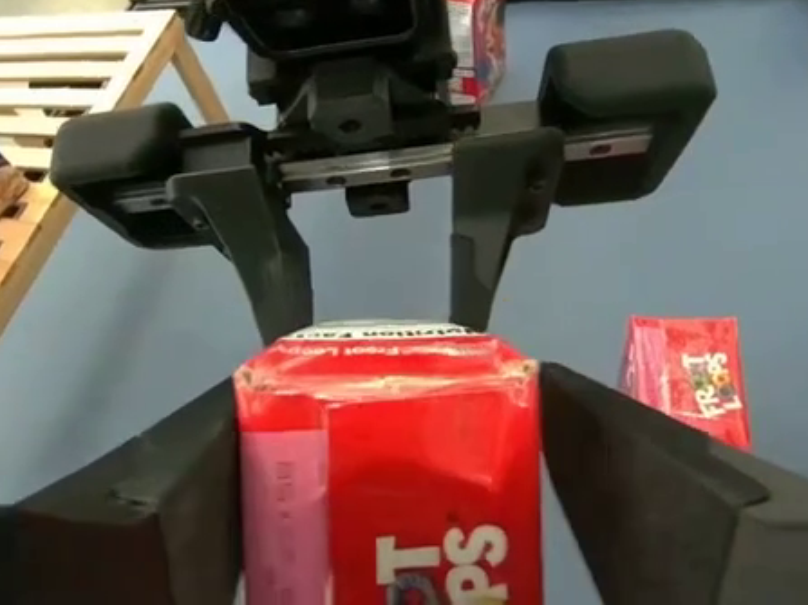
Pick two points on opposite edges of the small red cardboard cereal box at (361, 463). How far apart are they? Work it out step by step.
True span ≈ 3.9 cm
Edges: (243, 463), (537, 463)
Span in the image = 537 - 243 = 294 px
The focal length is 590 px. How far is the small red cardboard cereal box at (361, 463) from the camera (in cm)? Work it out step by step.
Depth = focal length * true span / span in the image = 590 * 3.9 / 294 = 7.8 cm
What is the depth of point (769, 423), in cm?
34.2
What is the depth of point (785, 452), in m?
0.33
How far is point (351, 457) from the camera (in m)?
0.08
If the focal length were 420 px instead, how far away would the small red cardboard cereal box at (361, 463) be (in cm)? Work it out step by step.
Depth = focal length * true span / span in the image = 420 * 3.9 / 294 = 5.6 cm
